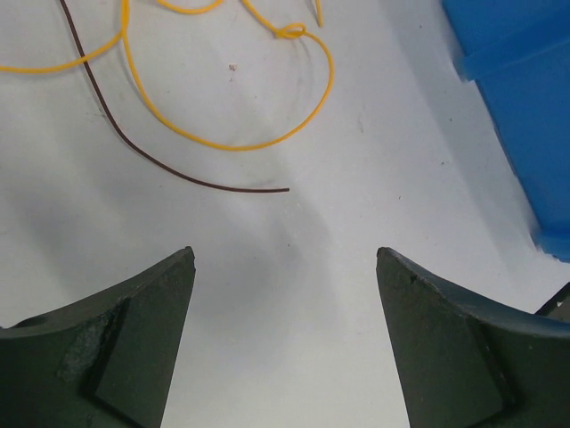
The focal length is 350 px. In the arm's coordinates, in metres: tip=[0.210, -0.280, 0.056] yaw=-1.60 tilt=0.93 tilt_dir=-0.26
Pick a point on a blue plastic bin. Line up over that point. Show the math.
Blue plastic bin: at (515, 40)
Going straight down, the gripper lands at: (261, 250)
Error right in the image ≈ 0.132 m
Error up in the image ≈ 0.113 m
Image right, in the arm's axes = (cos(yaw), sin(yaw)) = (cos(-1.60), sin(-1.60)) = (-0.029, -1.000)
Image up, in the arm's axes = (-sin(yaw), cos(yaw)) = (1.000, -0.029)
Move = error right * image right + error up * image up = 0.132 * (-0.029, -1.000) + 0.113 * (1.000, -0.029) = (0.109, -0.135) m
New position = tip + move = (0.210, -0.280) + (0.109, -0.135) = (0.319, -0.415) m
Length of the move = sqrt(0.109^2 + (-0.135)^2) = 0.174 m
Lined up before moving (within 0.02 m)? 0.174 >= 0.02, so no
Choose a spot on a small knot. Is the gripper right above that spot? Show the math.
Small knot: at (291, 31)
Going straight down, the gripper lands at: (261, 250)
Error right in the image ≈ 0.016 m
Error up in the image ≈ 0.122 m
Image right, in the arm's axes = (cos(yaw), sin(yaw)) = (cos(-1.60), sin(-1.60)) = (-0.029, -1.000)
Image up, in the arm's axes = (-sin(yaw), cos(yaw)) = (1.000, -0.029)
Move = error right * image right + error up * image up = 0.016 * (-0.029, -1.000) + 0.122 * (1.000, -0.029) = (0.122, -0.020) m
New position = tip + move = (0.210, -0.280) + (0.122, -0.020) = (0.332, -0.300) m
Length of the move = sqrt(0.122^2 + (-0.020)^2) = 0.124 m
Lined up (within 0.02 m)? 0.124 >= 0.02, so no
